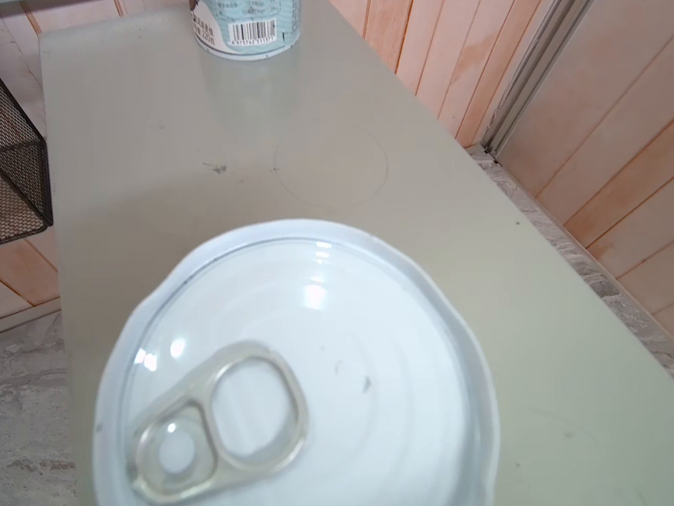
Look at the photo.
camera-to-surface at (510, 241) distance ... 172 mm.
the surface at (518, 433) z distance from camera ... 126 mm.
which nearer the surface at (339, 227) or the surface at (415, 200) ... The surface at (339, 227).
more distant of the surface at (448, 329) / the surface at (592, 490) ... The surface at (592, 490).
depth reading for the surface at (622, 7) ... 560 mm.
